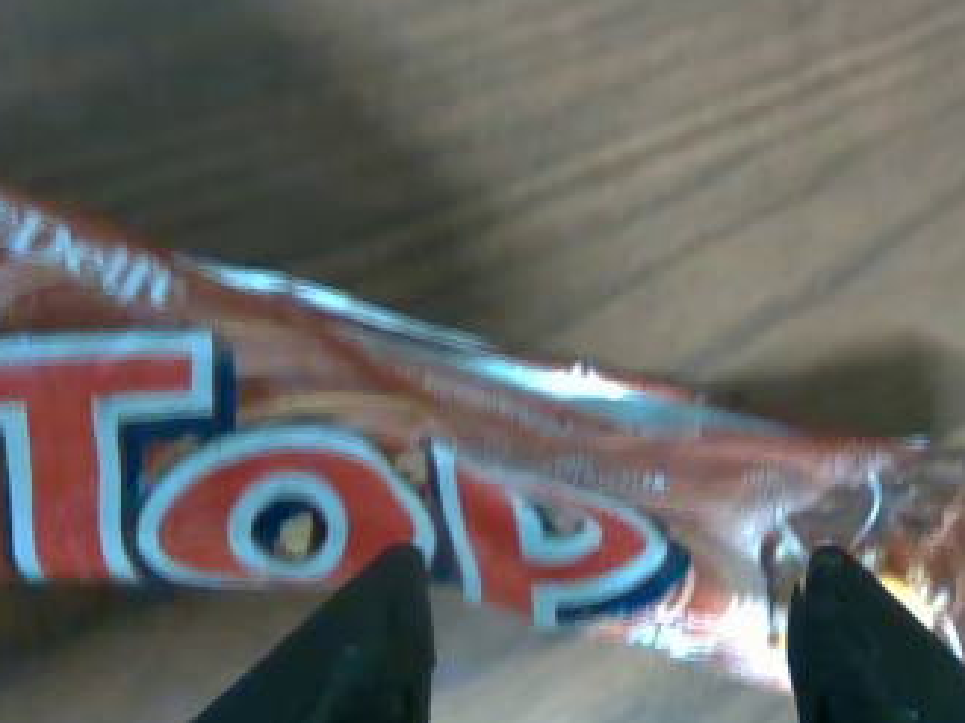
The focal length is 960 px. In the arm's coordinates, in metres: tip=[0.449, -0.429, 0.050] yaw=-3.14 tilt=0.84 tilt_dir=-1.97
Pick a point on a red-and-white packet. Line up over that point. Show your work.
Red-and-white packet: at (122, 411)
Where the gripper would land: (518, 591)
Offset right in the picture ≈ -0.046 m
Offset up in the picture ≈ 0.018 m
Picture right, in the arm's axes = (cos(yaw), sin(yaw)) = (cos(-3.14), sin(-3.14)) = (-1.000, -0.002)
Picture up, in the arm's axes = (-sin(yaw), cos(yaw)) = (0.002, -1.000)
Move = offset right · picture right + offset up · picture up = -0.046 · (-1.000, -0.002) + 0.018 · (0.002, -1.000) = (0.046, -0.018) m
Goal = tip + move = (0.449, -0.429) + (0.046, -0.018) = (0.495, -0.447) m
Length of the move = √(0.046² + (-0.018)²) = 0.049 m
Lined up to begin with (within 0.02 m)? 0.049 ≥ 0.02, so no
